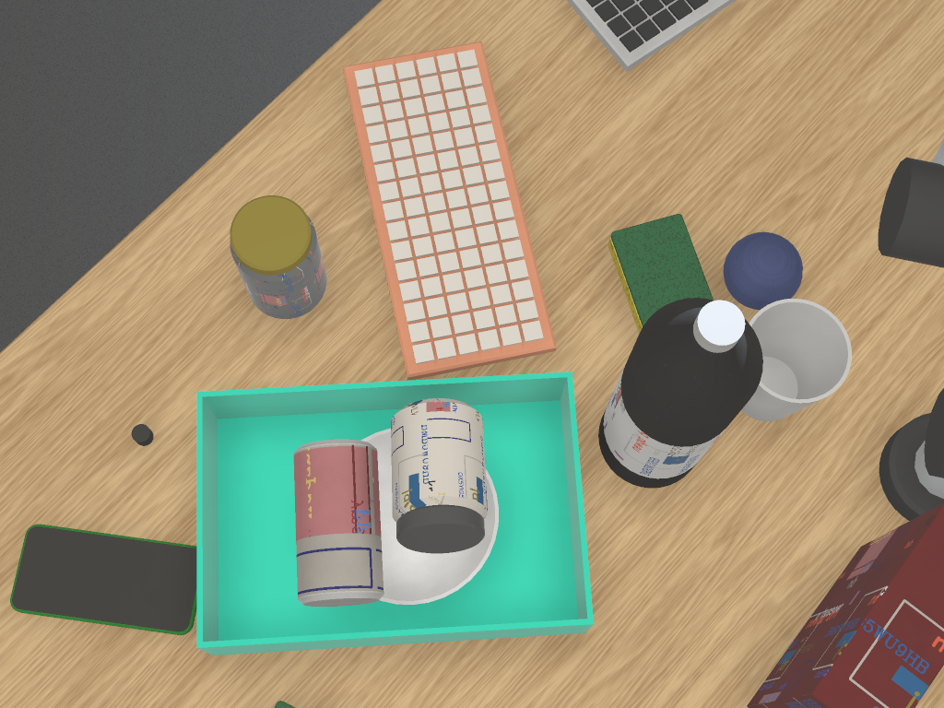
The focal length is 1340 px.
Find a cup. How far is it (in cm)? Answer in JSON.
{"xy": [797, 358], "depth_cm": 113.7}
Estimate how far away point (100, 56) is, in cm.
229.5
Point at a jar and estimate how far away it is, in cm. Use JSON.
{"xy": [438, 476], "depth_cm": 101.4}
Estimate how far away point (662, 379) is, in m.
0.90
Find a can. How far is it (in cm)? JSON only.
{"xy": [337, 524], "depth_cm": 101.9}
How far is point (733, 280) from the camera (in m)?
1.14
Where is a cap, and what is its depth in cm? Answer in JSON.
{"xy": [142, 434], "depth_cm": 112.0}
